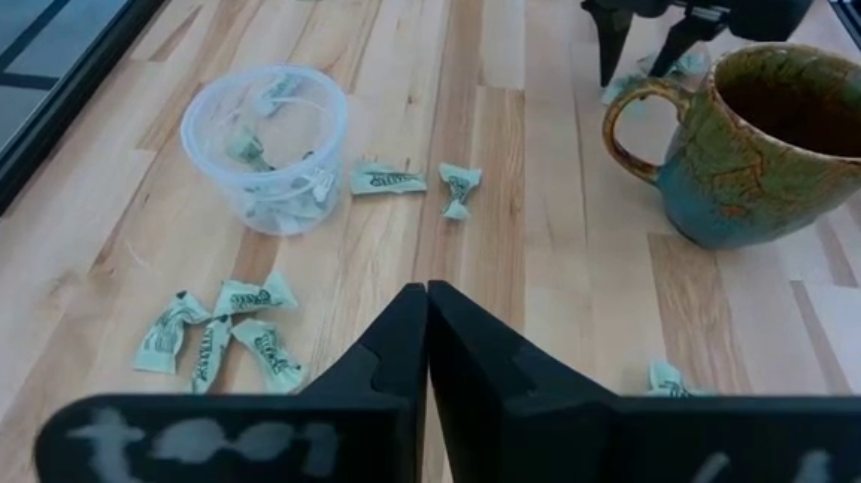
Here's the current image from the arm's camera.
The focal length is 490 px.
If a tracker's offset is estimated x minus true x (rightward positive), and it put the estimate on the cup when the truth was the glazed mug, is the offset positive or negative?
negative
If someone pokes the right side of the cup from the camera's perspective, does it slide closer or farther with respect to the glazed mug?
farther
